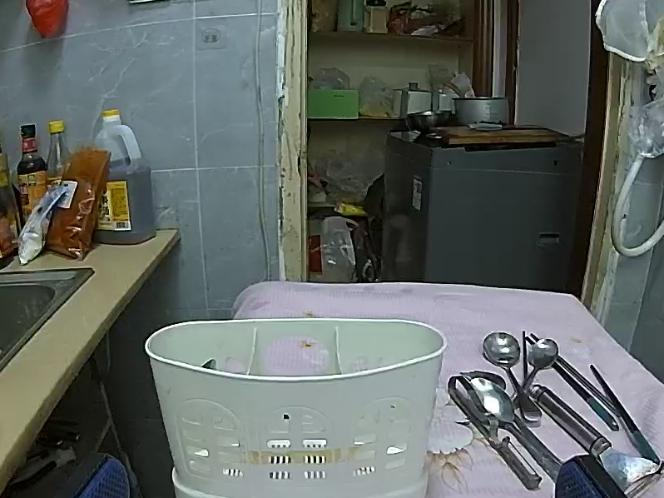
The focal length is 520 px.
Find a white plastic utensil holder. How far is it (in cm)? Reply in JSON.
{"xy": [289, 417], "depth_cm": 29.4}
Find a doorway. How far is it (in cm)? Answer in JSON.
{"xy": [538, 52], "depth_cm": 159.9}
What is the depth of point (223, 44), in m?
0.836
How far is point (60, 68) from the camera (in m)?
0.812
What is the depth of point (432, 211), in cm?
135.0
